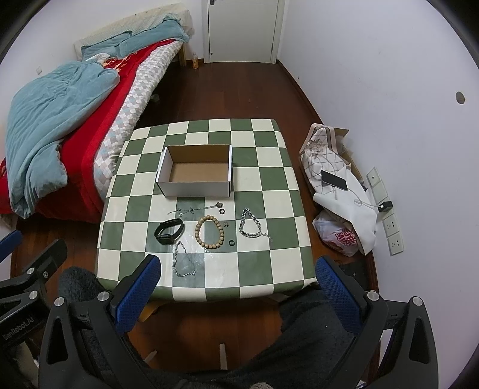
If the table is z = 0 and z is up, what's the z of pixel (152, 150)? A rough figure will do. 0 centimeters.
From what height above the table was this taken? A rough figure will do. 43 centimeters.
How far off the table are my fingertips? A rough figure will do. 30 centimeters.
